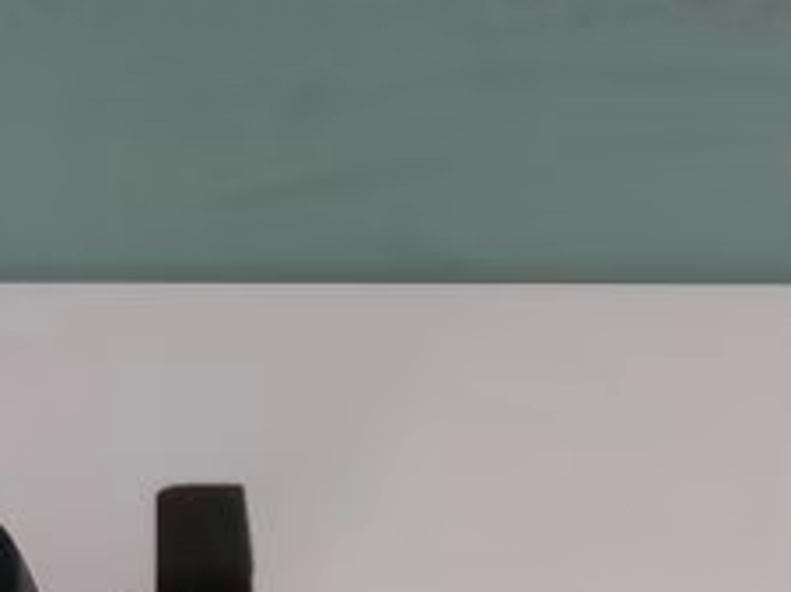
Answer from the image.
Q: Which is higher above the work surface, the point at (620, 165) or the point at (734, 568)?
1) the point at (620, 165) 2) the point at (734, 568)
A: 1)
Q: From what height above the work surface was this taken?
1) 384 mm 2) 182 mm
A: 2)
